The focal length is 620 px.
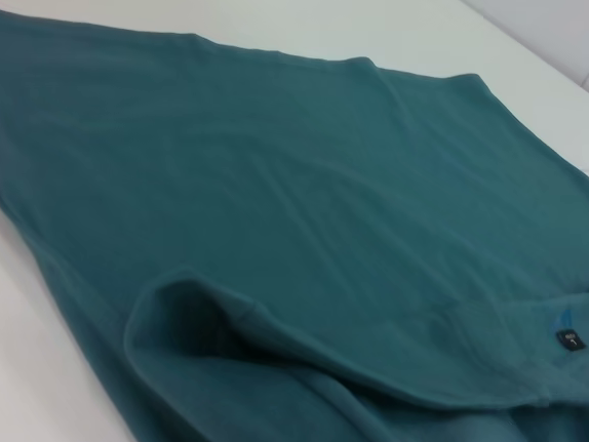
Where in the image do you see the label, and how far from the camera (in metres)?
[568, 339], 0.387 metres

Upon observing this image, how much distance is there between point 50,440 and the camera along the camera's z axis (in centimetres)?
22.2

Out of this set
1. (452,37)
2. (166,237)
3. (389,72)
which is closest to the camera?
(166,237)

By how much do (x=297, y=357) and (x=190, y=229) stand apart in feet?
0.302

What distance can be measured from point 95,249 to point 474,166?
1.162ft

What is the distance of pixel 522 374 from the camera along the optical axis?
0.342m

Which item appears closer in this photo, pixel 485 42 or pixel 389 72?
pixel 389 72

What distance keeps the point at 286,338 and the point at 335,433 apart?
0.159ft

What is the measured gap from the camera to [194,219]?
34.0cm

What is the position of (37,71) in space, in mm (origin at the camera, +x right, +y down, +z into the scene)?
(-165, -96, 400)

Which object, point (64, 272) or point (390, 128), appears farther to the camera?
point (390, 128)

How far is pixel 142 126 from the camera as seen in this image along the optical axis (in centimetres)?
39.6

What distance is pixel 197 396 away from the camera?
250 millimetres

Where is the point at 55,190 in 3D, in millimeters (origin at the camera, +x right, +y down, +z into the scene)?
(-122, -16, 318)

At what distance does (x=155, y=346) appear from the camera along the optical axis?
0.265 m

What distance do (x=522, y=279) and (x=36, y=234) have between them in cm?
30.3

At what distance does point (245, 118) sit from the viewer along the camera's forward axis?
45.7 centimetres

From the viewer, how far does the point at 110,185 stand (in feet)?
1.106

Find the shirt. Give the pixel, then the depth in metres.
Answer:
[297,170], 0.424 metres
